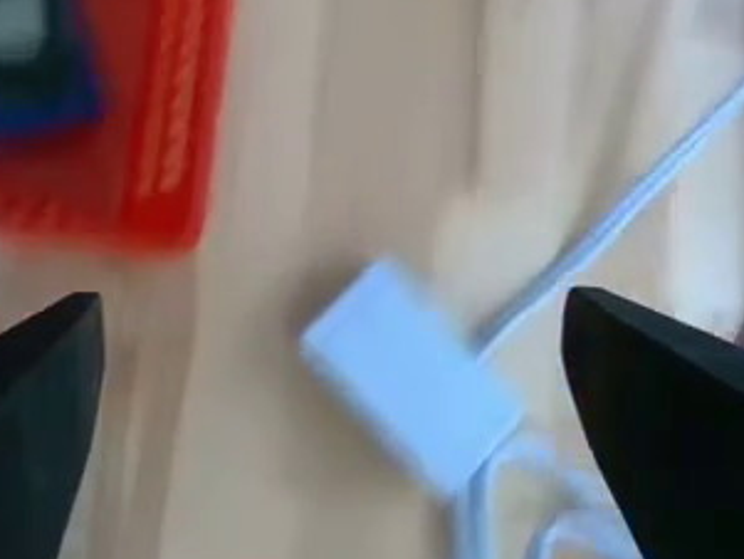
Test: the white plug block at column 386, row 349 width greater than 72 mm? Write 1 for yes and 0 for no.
0

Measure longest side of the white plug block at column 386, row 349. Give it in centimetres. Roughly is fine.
6 cm

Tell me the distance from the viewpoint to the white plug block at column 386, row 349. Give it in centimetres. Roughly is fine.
23 cm

